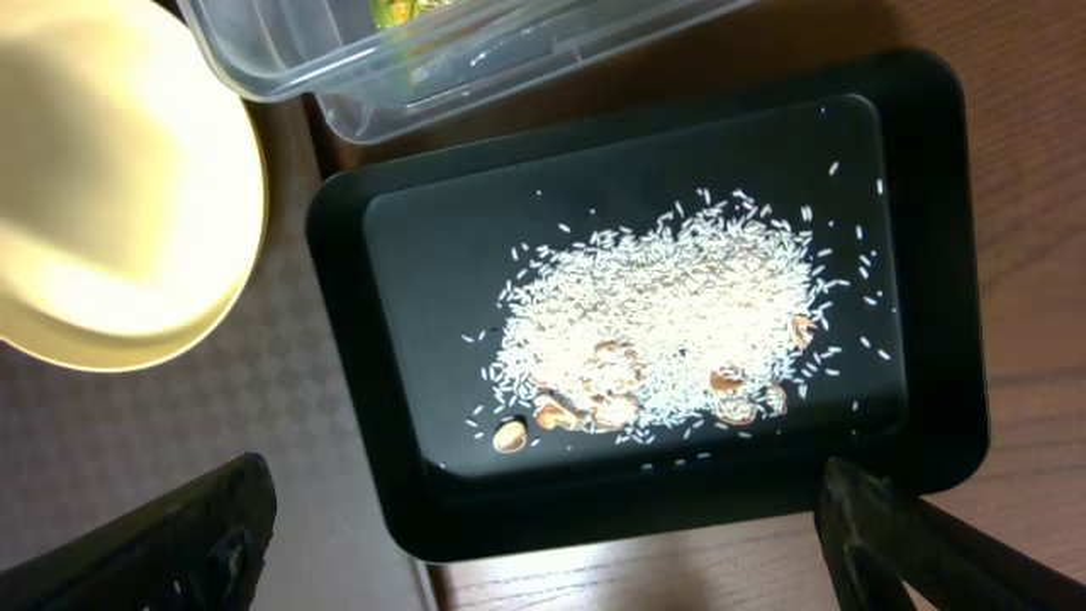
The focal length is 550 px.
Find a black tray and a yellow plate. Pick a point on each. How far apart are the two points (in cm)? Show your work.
Black tray: at (419, 219), depth: about 27.0 cm
Yellow plate: at (133, 168), depth: about 27.4 cm
Difference across the image: about 14.9 cm
Depth difference = 27.4 - 27.0 = 0.4 cm
Total distance = sqrt(difference across the image^2 + depth difference^2) = sqrt(14.9^2 + 0.4^2) = 14.9 cm
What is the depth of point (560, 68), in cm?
25.1
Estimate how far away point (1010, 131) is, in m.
0.246
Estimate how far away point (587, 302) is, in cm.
26.9
